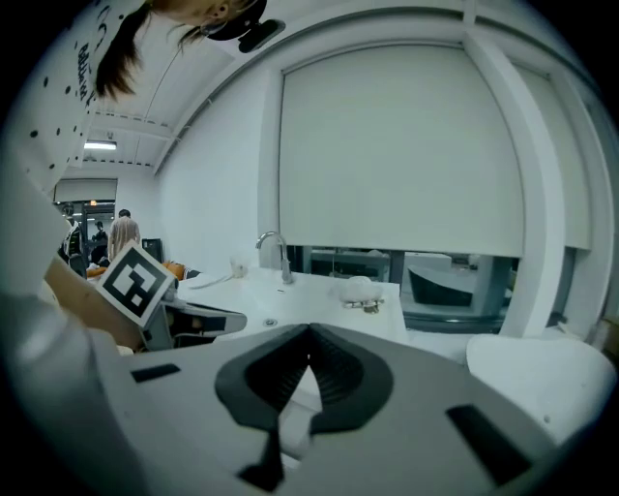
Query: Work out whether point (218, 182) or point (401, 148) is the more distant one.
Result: point (218, 182)
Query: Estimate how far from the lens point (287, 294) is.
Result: approximately 0.644 m
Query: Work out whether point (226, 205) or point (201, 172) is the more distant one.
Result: point (201, 172)
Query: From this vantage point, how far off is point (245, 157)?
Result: approximately 0.851 m
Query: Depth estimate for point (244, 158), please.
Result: approximately 0.856 m
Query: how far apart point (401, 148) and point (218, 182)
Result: approximately 1.297 m
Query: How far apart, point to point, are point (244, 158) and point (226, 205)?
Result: approximately 0.363 m
